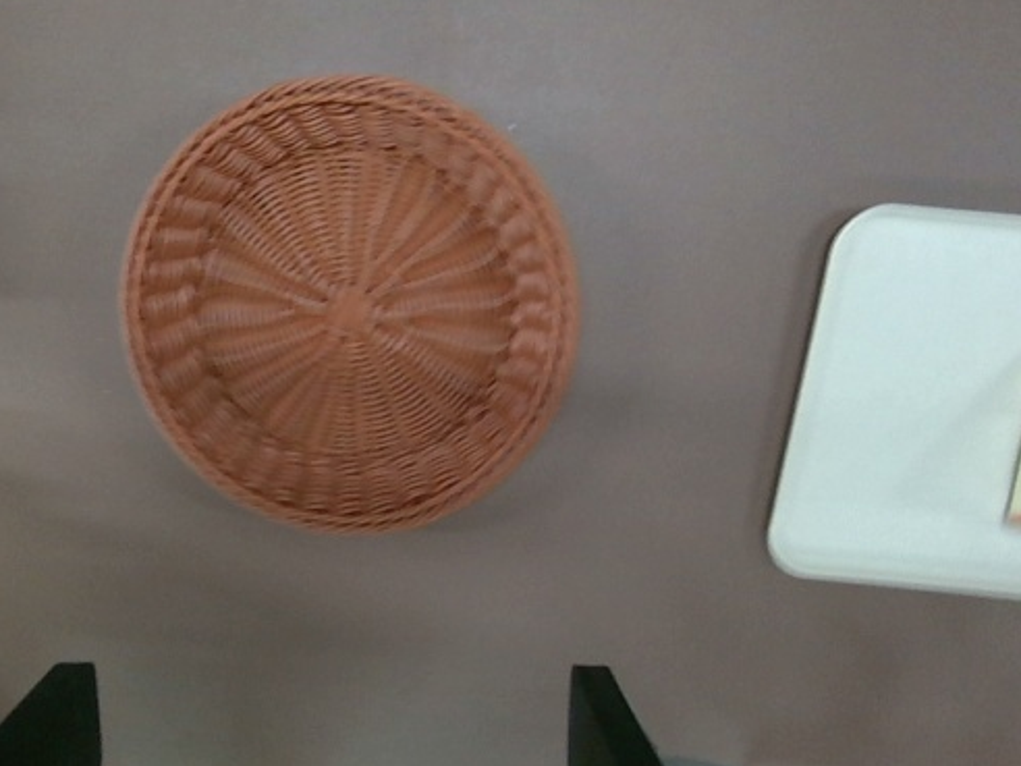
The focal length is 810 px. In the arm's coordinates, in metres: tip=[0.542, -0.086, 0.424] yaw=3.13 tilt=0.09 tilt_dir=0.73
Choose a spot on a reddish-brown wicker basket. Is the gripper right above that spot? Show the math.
Reddish-brown wicker basket: pixel (349, 295)
Spot straight below the gripper: (416, 364)
Offset right in the picture ≈ -0.045 m
Offset up in the picture ≈ 0.047 m
Picture right, in the arm's axes = (cos(yaw), sin(yaw)) = (cos(3.13), sin(3.13)) = (-1.000, 0.012)
Picture up, in the arm's axes = (-sin(yaw), cos(yaw)) = (-0.012, -1.000)
Move = offset right · picture right + offset up · picture up = -0.045 · (-1.000, 0.012) + 0.047 · (-0.012, -1.000) = (0.044, -0.048) m
New position = tip + move = (0.542, -0.086) + (0.044, -0.048) = (0.586, -0.134) m
Distance to move = √(0.044² + (-0.048)²) = 0.065 m
Lined up (within 0.02 m)? 0.065 ≥ 0.02, so no
